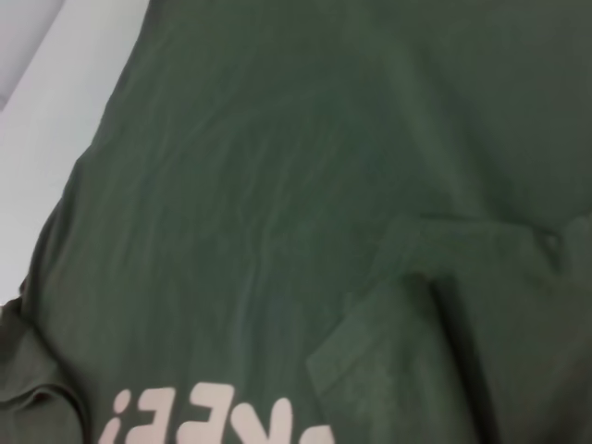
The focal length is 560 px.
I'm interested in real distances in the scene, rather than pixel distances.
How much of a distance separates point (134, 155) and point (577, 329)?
383mm

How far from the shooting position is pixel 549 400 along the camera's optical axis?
7.64 inches

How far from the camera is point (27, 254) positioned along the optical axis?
512mm

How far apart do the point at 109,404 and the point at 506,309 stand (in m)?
0.23

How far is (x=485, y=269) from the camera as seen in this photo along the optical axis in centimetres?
23.4

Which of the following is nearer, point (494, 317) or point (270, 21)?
point (494, 317)

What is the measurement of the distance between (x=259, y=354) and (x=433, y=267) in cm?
9.9

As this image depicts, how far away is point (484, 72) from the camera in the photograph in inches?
11.68

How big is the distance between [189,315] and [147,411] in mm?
56

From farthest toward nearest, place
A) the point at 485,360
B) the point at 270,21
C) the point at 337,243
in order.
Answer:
the point at 270,21 → the point at 337,243 → the point at 485,360

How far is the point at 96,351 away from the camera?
1.205 ft

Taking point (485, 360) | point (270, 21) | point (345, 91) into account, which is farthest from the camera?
point (270, 21)

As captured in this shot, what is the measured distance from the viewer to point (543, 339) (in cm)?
20.6

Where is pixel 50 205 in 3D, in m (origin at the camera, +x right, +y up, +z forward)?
(-0.240, 0.018, 0.541)

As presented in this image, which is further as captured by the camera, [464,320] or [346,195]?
[346,195]

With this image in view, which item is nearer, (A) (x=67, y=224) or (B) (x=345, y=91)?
(B) (x=345, y=91)

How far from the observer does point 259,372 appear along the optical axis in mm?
279

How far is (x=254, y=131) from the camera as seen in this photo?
15.60 inches

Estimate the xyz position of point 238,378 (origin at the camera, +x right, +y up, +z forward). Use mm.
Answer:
(-32, -78, 285)

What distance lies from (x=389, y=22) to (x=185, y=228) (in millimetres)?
193

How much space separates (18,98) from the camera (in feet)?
2.65

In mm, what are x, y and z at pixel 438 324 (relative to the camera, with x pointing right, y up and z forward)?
(57, -41, 233)

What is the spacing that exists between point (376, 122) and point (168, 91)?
10.15 inches
